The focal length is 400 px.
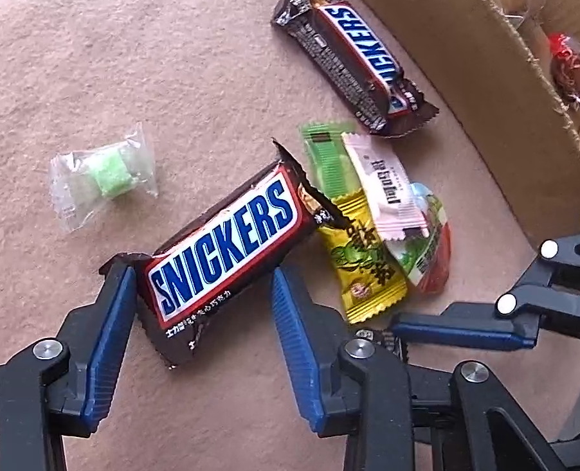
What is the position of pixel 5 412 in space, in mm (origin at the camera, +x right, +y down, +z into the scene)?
(-46, 34, 51)

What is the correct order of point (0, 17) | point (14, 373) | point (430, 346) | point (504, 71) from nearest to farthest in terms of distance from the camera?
point (14, 373) → point (0, 17) → point (504, 71) → point (430, 346)

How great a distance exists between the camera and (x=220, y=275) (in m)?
0.109

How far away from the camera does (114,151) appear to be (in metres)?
0.113

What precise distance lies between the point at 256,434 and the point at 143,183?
0.100 meters

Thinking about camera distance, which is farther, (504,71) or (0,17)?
(504,71)

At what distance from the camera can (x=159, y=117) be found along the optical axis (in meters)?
0.129

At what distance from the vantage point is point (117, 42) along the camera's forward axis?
0.125m

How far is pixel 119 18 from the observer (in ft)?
0.410

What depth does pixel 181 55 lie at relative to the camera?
0.134 m

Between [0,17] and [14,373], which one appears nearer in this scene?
[14,373]

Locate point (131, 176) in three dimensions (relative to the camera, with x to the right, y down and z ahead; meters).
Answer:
(-0.049, -0.018, 0.114)

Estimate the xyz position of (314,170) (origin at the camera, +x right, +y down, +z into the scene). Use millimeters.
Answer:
(10, -24, 150)

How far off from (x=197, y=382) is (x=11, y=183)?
94mm

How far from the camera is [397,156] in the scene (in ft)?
0.548

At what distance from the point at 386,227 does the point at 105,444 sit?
0.404 feet

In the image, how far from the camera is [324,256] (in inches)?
5.87

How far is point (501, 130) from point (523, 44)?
0.164 ft

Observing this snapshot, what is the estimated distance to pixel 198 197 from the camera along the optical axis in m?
0.133

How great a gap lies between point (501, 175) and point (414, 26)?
87mm

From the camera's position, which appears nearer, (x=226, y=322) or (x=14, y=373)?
(x=14, y=373)

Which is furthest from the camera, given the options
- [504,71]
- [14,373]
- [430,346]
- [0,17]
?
[430,346]
